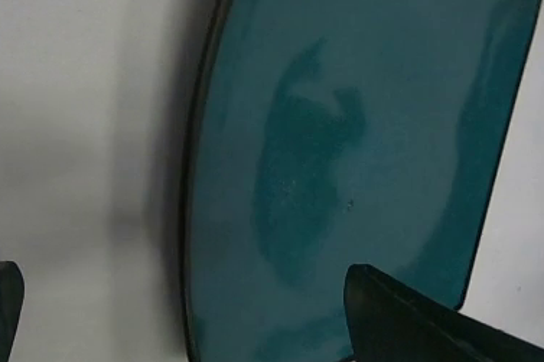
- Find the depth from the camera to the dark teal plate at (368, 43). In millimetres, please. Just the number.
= 196
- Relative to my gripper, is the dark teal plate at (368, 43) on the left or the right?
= right
